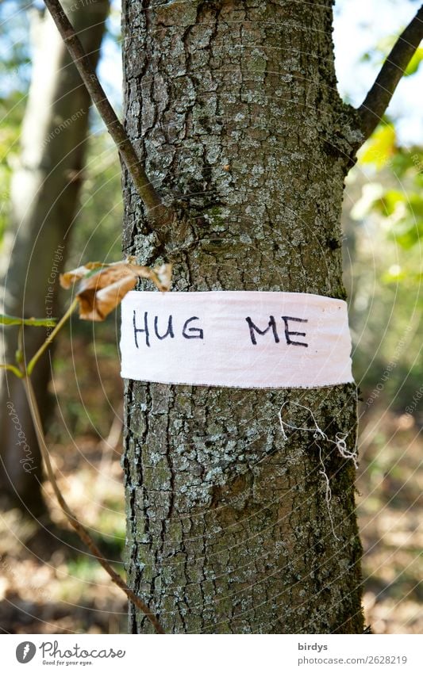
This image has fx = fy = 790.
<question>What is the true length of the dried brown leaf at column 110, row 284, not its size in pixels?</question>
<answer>4.0 in</answer>
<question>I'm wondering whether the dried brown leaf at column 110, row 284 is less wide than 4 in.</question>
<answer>Yes</answer>
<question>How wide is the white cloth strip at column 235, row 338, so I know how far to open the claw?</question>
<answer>3.5 in</answer>
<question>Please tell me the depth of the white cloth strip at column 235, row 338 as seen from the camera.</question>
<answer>28.7 in</answer>
